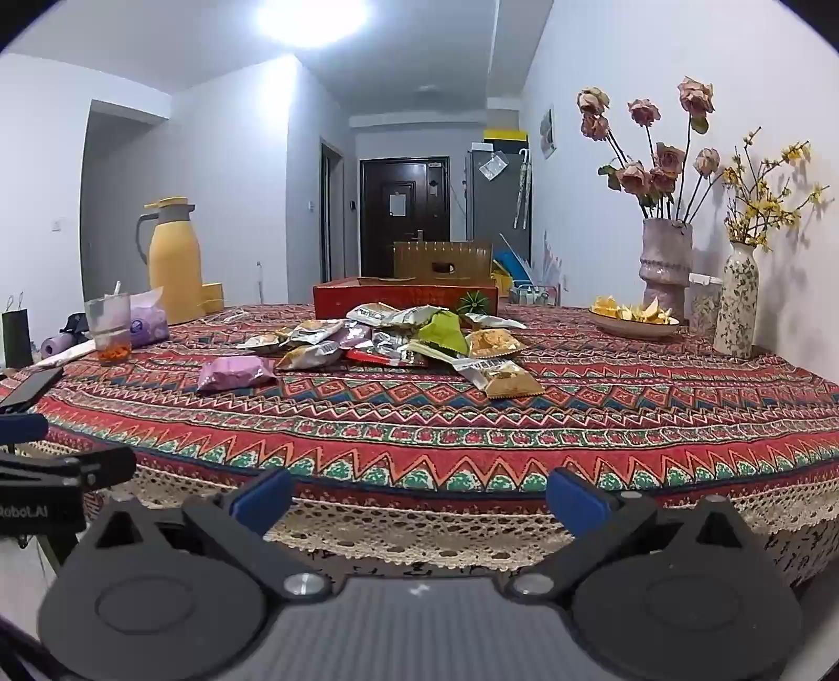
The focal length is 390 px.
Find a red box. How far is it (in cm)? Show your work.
Location: (339, 296)
Endpoints: (314, 298), (498, 294)
Apparent size = √((498 − 314)² + (298 − 294)²) = 184 px
Actual size ≈ 32.0 cm
Distance = focal length × actual size / apparent size = 390 × 32.0 / 184 = 67.8 cm
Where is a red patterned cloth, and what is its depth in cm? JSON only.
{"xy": [682, 421], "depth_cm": 28.7}
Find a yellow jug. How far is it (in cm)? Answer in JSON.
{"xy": [173, 261], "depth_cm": 74.5}
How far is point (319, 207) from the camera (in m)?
3.546
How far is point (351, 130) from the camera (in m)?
4.253
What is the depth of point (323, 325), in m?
0.488
